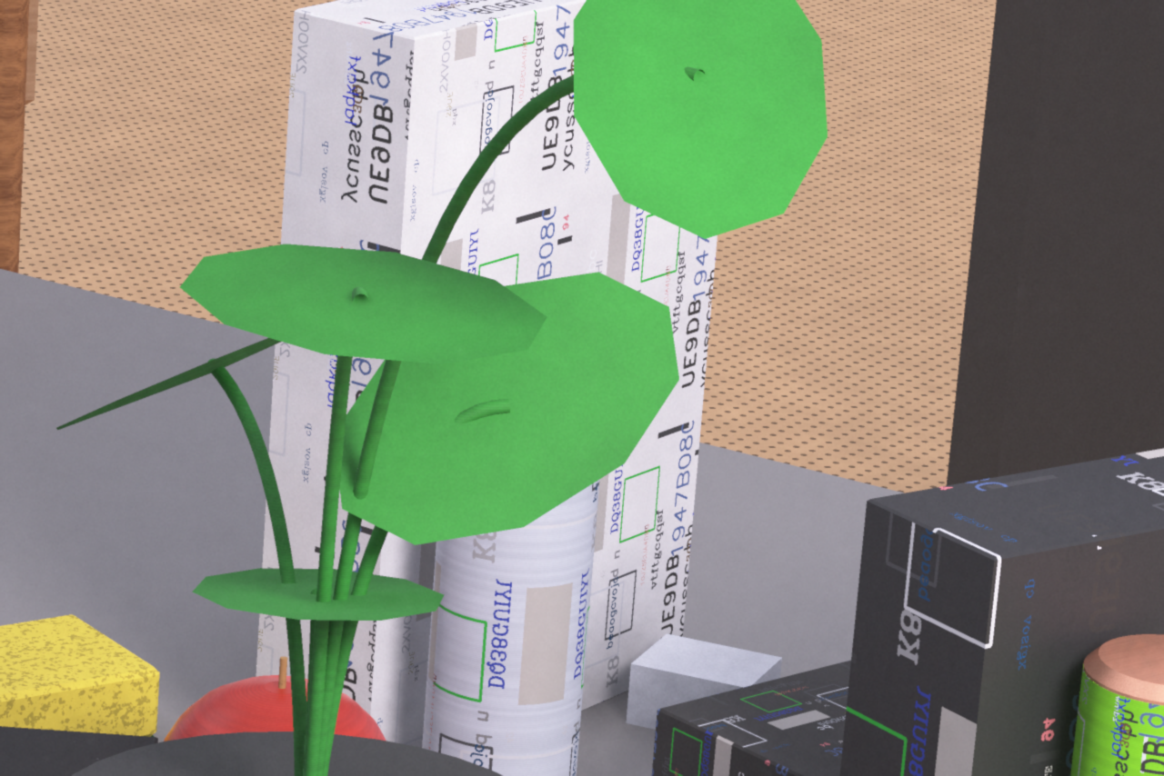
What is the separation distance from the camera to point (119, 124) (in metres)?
5.173

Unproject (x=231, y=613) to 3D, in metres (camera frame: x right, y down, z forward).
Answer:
(-0.134, 0.086, 1.759)

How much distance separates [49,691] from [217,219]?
3.253 metres

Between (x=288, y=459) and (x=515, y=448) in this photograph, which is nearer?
(x=515, y=448)

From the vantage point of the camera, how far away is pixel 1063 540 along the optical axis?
139.6 cm

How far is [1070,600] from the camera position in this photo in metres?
1.400

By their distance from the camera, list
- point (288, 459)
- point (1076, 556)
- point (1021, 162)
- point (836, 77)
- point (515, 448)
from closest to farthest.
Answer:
point (515, 448), point (1076, 556), point (288, 459), point (1021, 162), point (836, 77)

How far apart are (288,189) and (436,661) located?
0.166 meters

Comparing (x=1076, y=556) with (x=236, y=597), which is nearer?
(x=236, y=597)

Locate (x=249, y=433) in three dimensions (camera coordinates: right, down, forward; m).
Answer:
(-0.091, 0.013, 1.265)

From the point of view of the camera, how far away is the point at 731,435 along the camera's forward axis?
13.906ft

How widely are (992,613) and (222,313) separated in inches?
13.97

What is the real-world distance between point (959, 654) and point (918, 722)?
31mm

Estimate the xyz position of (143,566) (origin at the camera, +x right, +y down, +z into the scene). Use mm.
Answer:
(-171, 70, 1803)

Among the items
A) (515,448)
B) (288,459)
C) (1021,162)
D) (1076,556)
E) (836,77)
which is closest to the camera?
(515,448)

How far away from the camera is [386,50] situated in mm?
1515

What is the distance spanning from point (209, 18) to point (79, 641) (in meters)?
4.125

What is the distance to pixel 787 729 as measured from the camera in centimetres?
152.8

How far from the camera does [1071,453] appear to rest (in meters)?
3.635

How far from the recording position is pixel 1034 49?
11.219 ft

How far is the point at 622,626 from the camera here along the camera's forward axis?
169.7 centimetres

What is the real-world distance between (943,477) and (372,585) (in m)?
2.957
